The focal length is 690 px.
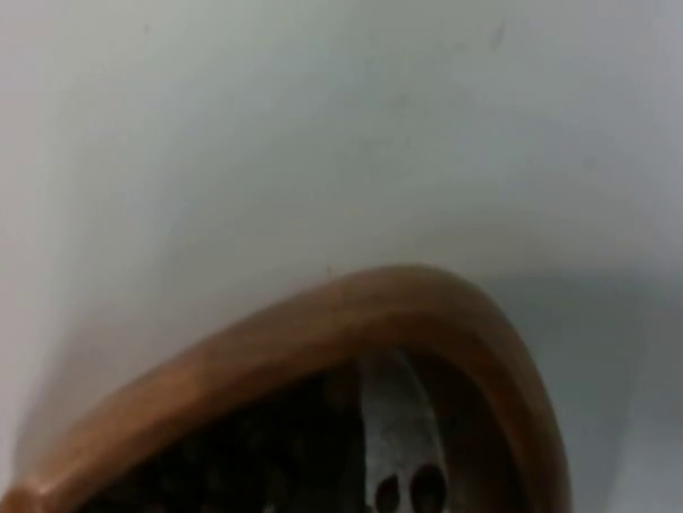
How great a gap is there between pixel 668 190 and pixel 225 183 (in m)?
0.079

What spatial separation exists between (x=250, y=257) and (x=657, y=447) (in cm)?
8.6

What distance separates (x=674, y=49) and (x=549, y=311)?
5.0 cm

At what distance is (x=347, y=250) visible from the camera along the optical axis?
126 mm

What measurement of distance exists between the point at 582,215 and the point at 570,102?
2.0 cm

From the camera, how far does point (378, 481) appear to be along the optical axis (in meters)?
0.114

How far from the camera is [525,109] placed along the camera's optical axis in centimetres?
12.2

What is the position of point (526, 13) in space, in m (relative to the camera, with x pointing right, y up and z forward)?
(0.031, 0.041, 0.120)

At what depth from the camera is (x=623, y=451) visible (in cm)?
13.3

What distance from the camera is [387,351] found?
0.347ft

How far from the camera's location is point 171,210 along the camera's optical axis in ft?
0.406

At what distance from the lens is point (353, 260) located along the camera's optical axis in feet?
0.413

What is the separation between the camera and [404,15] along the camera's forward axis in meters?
0.119

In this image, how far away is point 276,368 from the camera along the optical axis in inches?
4.02

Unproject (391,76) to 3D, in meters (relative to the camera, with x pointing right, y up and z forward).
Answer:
(0.009, 0.031, 0.121)

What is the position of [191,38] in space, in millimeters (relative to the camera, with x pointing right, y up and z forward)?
(-25, 37, 119)

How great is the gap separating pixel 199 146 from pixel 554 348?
0.075 metres

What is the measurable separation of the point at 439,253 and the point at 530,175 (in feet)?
0.069
